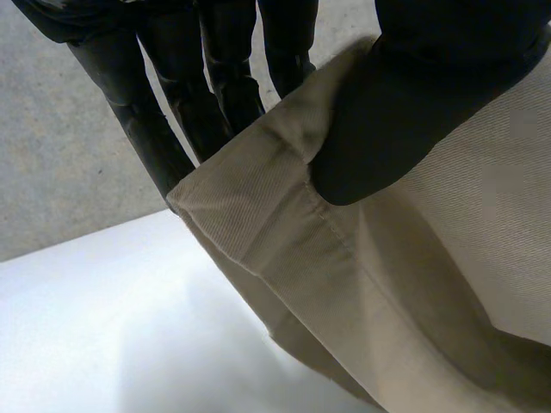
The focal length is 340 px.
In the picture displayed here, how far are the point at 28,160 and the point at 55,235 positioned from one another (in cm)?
13.1

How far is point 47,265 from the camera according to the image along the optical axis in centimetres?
49.1

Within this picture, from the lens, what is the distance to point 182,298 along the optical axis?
0.338m

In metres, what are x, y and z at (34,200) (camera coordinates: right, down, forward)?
(-0.398, -0.014, 0.551)

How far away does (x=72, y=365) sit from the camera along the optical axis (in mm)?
274

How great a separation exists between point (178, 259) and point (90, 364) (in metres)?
0.164

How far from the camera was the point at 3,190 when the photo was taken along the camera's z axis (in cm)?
53.0

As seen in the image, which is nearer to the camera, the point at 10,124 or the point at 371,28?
the point at 10,124

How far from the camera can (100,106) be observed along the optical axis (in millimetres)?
559

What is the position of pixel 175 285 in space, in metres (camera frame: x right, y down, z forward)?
(-0.109, 0.082, 0.363)

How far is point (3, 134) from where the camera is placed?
51.3 cm

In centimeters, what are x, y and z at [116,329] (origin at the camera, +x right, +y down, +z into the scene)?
(-14.7, 11.1, 30.8)

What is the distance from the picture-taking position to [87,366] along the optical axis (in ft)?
0.886

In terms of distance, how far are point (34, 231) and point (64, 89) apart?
0.240m

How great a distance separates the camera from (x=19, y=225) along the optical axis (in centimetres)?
55.1

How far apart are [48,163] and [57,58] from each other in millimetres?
165

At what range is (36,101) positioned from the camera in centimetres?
52.0

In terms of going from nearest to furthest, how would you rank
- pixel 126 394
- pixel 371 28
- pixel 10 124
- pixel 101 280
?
1. pixel 126 394
2. pixel 101 280
3. pixel 10 124
4. pixel 371 28

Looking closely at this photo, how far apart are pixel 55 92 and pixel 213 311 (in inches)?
18.04

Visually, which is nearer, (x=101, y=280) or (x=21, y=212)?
(x=101, y=280)

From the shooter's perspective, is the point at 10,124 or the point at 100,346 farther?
the point at 10,124

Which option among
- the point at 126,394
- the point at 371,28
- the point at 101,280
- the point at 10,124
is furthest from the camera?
the point at 371,28

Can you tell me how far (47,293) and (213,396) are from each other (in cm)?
29.3
